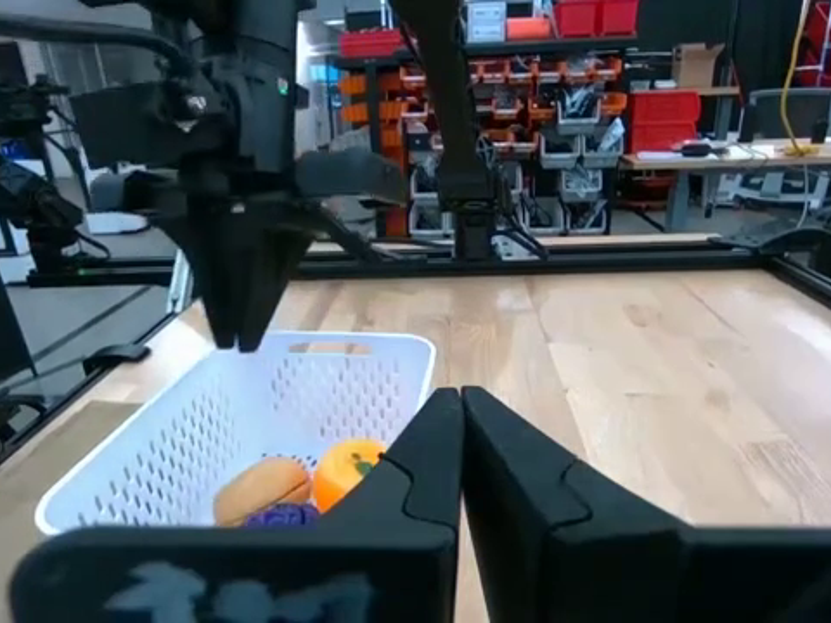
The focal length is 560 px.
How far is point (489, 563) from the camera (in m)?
0.079
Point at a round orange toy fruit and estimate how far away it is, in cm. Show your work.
Location: (352, 457)
Edges: (316, 494), (369, 440)
Size in the image = √((369 - 316)² + (494 - 440)²) = 76 px
Actual size ≈ 4.2 cm
Depth = focal length · actual size / size in the image = 560 · 4.2 / 76 = 30.9 cm
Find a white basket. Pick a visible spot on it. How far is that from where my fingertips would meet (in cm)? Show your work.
Where the fingertips would meet: at (455, 408), depth ≈ 10.9 cm
White basket: at (289, 398), depth ≈ 38.3 cm
Forward = object depth - fingertip depth = 38.3 - 10.9 = 27.4 cm
Right of the fingertips ≈ -8.7 cm
Down from the fingertips ≈ 4.0 cm
Distance = √(forward² + right² + down²) = √(27.4² + (-8.7)² + 4.0²) = 29.0 cm
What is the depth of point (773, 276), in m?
0.669
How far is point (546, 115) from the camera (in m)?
2.101
